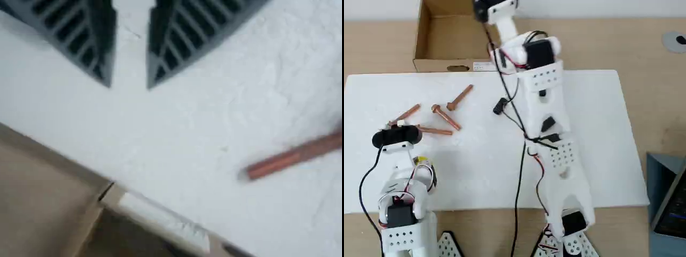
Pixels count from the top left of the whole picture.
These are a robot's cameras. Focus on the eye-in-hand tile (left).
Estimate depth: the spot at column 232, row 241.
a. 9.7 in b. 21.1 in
a.

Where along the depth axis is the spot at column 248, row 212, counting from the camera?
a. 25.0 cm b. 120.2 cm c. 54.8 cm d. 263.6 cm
a.

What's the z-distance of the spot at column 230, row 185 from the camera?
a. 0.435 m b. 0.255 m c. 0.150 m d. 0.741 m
b.

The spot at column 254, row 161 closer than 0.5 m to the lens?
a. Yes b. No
a.

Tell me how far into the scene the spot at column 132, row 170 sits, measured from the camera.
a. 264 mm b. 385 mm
a.

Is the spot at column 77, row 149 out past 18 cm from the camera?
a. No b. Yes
b.

